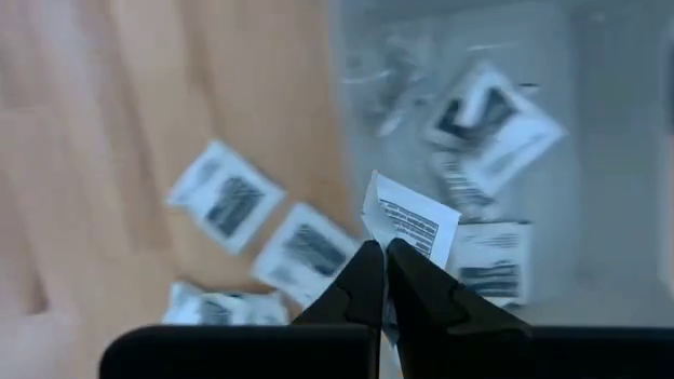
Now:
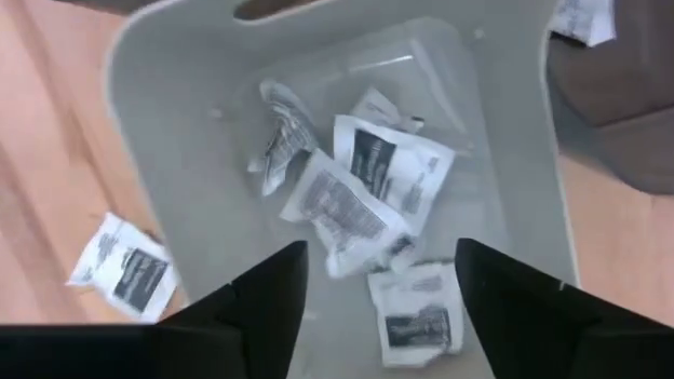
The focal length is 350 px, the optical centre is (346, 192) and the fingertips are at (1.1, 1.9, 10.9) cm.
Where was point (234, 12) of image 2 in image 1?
out of view
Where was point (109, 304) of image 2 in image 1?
[198, 227]
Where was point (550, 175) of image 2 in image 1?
[657, 143]
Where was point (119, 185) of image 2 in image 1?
[233, 114]
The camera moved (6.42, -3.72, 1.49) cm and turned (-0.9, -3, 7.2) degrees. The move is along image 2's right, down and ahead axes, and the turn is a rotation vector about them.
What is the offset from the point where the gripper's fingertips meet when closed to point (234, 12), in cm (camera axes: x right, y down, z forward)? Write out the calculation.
Same point in image 1: out of view, so can't triangulate
Estimated depth ≈ 11.6 cm
Right of the camera = (x − centre x) × depth / focal length = (234 − 346) × 11.6 / 350 = -3.7 cm
Down from the camera = (y − centre y) × depth / focal length = (12 − 192) × 11.6 / 350 = -6.0 cm
From the fingertips = (right, down, depth) − fingertips = (-3.7, -6.0, 11.6) − (1.1, 1.9, 10.9) = (-4.8, -7.9, 0.7) cm
If I closed now, would that point be between the fingertips? no
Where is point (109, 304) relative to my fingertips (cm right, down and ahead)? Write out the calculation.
Same point in image 1: (198, 227)
Lens distortion: small
Without the rotation = (198, 227) rotated by (0.9, 3, -7.2) degrees = (224, 238)
Parallax in x = 224 − 109 = 115 px
Pixels from centre = 224 − 346 = -122 px
Depth = (focal length × move right − pixels from centre × move ahead) / parallax = (350 × 6.42 − (-122) × 1.49) / 115 = (2247 − (-181.78)) / 115 = 2428.78 / 115 = 21.1 cm
Right of the camera ≈ -14.5 cm
Down from the camera ≈ 6.8 cm
From the fingertips = (right, down, depth) − fingertips = (-14.5, 6.8, 21.1) − (1.1, 1.9, 10.9) = (-15.6, 4.9, 10.2) cm
If I closed now, would that point be between the fingertips? no
